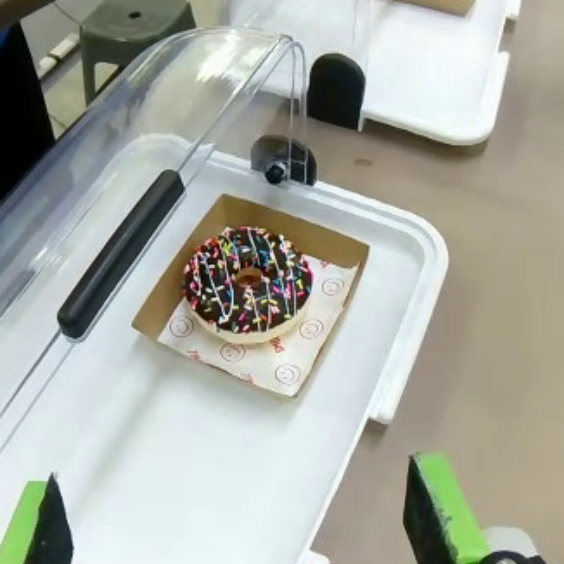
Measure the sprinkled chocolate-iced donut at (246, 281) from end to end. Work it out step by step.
Actual size ≈ 8.8 cm
Edges: (206, 323), (288, 241)
Size in pixels = √((288 - 206)² + (323 - 241)²) = 116 px
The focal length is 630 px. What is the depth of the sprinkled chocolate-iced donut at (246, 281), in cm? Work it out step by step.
Distance = focal length · actual size / size in pixels = 630 · 8.8 / 116 = 47.8 cm
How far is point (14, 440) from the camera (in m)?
0.428
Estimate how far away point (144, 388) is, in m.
0.445
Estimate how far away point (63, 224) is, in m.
0.308
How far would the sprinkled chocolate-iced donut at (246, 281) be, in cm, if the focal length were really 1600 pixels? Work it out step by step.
Distance = focal length · actual size / size in pixels = 1600 · 8.8 / 116 = 121.4 cm
